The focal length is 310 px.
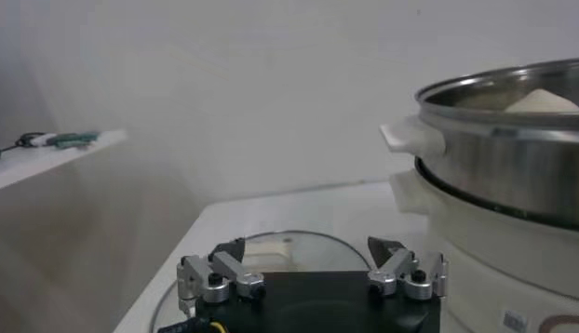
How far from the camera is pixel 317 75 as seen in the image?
60.8 centimetres

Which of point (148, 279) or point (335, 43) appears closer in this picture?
point (335, 43)

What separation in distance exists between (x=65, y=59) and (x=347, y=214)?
2.147ft

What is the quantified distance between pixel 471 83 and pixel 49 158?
0.562m

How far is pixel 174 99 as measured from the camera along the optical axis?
644 millimetres

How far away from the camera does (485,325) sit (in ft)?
0.852

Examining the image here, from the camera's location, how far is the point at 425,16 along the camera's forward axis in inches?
21.98

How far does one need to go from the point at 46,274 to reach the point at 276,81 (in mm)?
810

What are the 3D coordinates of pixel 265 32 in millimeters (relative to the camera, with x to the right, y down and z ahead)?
(-46, -257, 589)

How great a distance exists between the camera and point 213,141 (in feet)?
2.188

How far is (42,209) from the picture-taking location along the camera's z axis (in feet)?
2.471

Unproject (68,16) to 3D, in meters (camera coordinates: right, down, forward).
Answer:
(-0.439, -0.298, 0.608)

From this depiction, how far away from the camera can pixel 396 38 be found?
575 millimetres

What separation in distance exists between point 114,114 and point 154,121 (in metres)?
0.088

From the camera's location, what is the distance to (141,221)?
74.4 centimetres

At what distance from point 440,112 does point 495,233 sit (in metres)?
0.102

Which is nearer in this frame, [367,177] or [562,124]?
[562,124]

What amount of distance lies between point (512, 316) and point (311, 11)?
0.544m

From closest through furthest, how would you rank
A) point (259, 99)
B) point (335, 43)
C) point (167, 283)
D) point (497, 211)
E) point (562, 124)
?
1. point (562, 124)
2. point (497, 211)
3. point (167, 283)
4. point (335, 43)
5. point (259, 99)

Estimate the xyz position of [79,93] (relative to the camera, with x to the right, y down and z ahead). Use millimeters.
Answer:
(-450, -156, 655)

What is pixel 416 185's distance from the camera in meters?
0.305

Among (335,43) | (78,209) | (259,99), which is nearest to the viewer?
(335,43)

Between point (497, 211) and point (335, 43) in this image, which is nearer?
point (497, 211)
